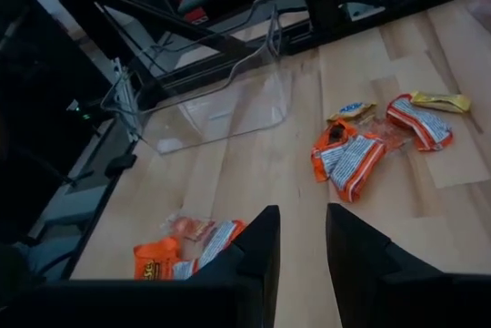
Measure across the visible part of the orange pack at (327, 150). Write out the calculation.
Actual size ~ 6.5 cm
Edges: (313, 172), (346, 123)
Size in the image = sqrt((346 - 313)**2 + (172 - 123)**2) = 59 px
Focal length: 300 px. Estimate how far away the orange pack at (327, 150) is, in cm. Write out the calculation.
Distance = focal length * actual size / size in the image = 300 * 6.5 / 59 = 33.1 cm
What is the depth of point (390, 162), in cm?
29.0
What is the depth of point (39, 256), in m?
0.702
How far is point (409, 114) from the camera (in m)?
0.291
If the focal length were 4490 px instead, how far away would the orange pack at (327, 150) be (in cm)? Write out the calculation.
Distance = focal length * actual size / size in the image = 4490 * 6.5 / 59 = 494.7 cm
